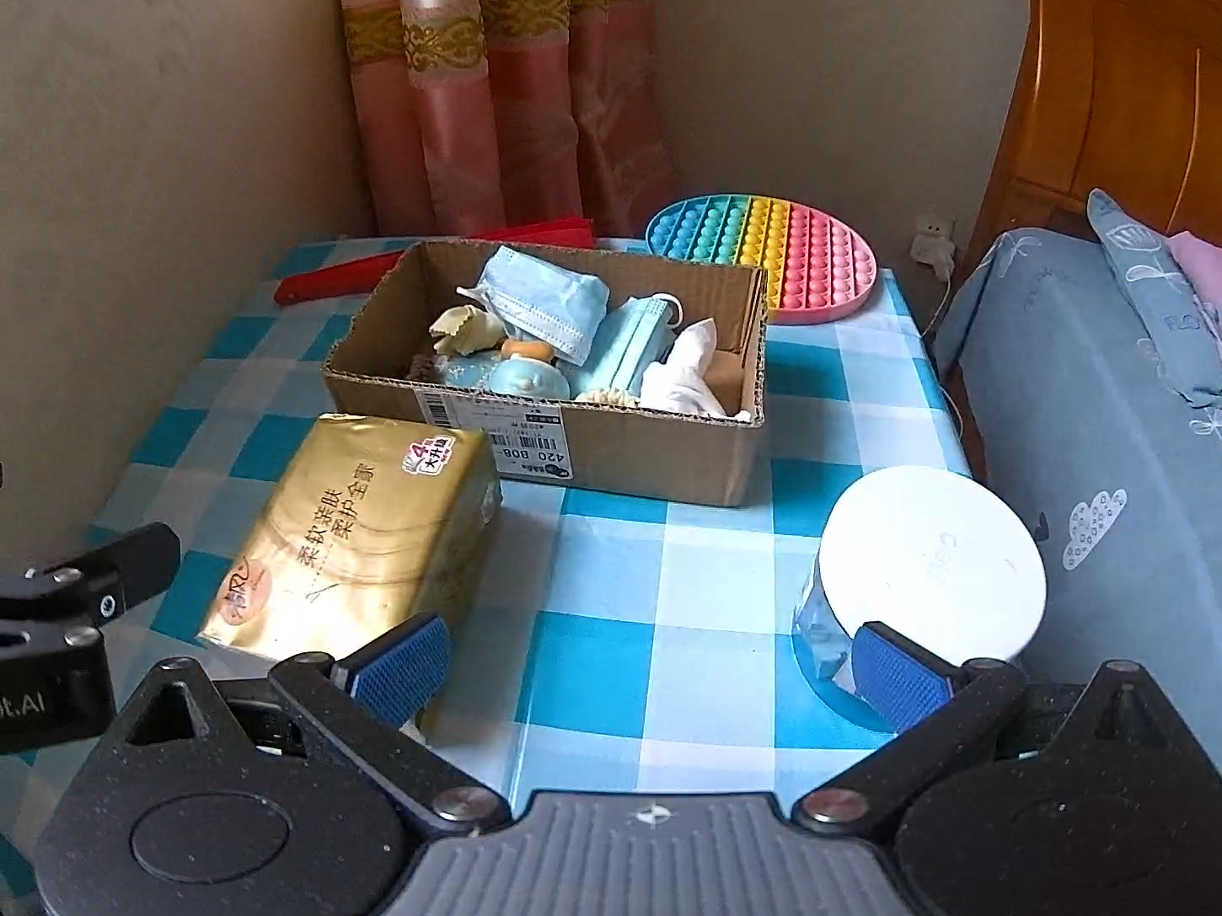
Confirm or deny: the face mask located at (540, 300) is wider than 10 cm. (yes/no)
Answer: no
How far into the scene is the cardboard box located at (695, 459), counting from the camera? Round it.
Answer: approximately 30 cm
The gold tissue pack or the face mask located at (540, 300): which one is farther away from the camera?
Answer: the face mask
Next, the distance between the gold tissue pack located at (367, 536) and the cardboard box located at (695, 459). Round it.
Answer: approximately 16 cm
